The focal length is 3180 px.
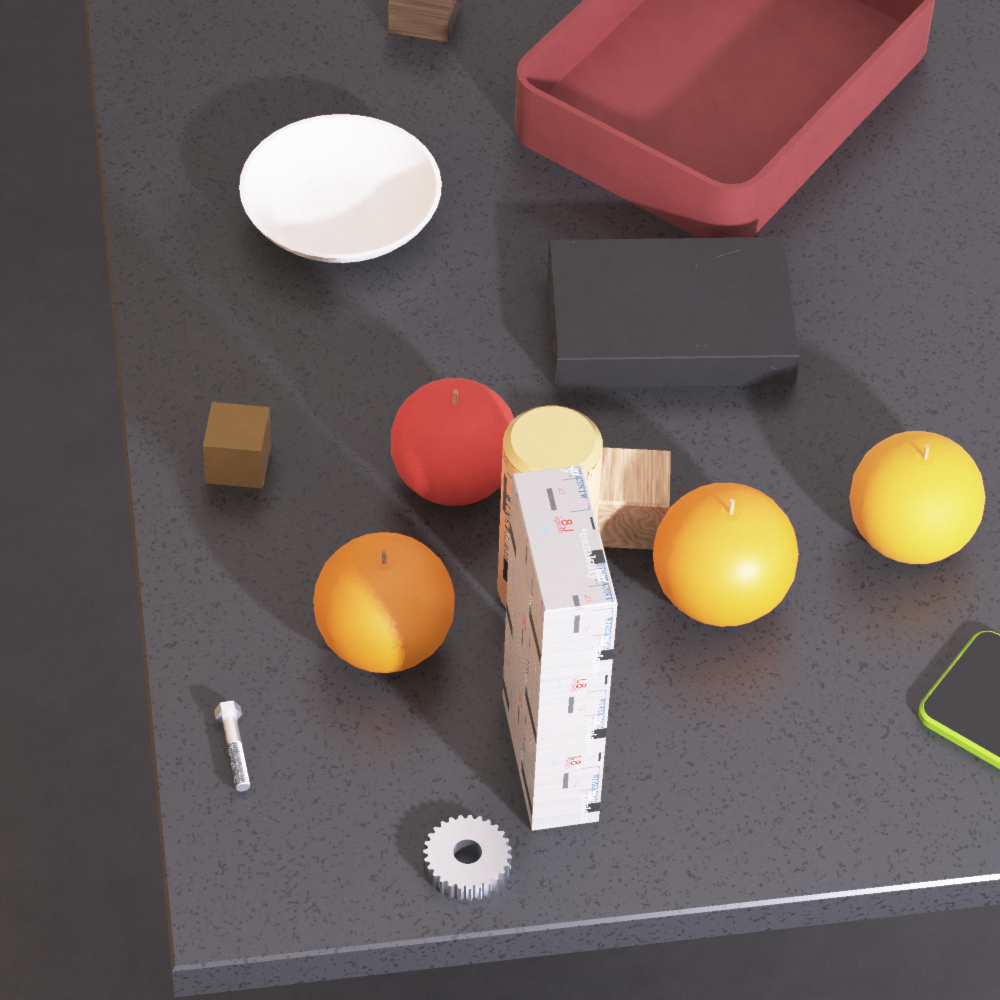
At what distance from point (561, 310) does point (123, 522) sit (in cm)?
120.8

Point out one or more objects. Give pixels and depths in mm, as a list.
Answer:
- cube [237,445]: 1811 mm
- gear [463,874]: 1659 mm

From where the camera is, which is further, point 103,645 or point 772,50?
point 103,645

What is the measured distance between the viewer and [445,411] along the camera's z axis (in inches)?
70.33

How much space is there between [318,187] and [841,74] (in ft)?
1.155

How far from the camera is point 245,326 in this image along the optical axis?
75.33 inches

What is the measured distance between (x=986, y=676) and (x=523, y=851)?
279 millimetres

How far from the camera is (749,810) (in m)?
1.703

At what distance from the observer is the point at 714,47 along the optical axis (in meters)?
2.073

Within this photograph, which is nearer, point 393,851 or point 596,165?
point 393,851

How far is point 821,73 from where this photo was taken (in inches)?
81.10

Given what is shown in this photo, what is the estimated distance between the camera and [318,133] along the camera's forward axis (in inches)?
78.40

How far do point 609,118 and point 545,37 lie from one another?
0.067 m

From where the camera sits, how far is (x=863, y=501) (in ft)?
5.833

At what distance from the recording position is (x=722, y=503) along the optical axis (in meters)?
1.741

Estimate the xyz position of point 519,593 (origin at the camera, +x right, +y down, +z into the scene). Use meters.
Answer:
(0.010, 0.048, 1.623)

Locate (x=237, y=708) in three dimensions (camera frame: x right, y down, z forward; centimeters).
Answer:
(-14.2, 11.3, 172.5)

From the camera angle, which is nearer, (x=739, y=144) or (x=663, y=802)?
(x=663, y=802)
